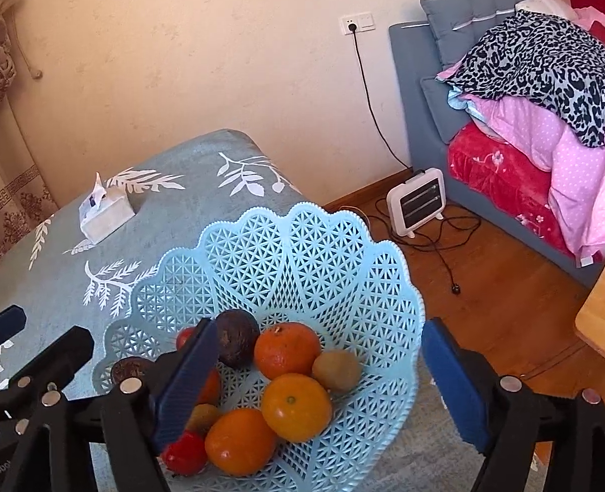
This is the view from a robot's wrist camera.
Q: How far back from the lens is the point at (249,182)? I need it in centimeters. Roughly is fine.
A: Depth: 41 centimeters.
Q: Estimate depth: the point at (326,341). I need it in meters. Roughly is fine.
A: Its depth is about 0.20 meters.
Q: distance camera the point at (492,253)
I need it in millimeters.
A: Estimated at 1111 millimeters.
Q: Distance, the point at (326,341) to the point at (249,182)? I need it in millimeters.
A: 274 millimeters
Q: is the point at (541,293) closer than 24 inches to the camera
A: No
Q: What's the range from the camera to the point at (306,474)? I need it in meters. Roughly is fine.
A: About 0.12 meters from the camera.
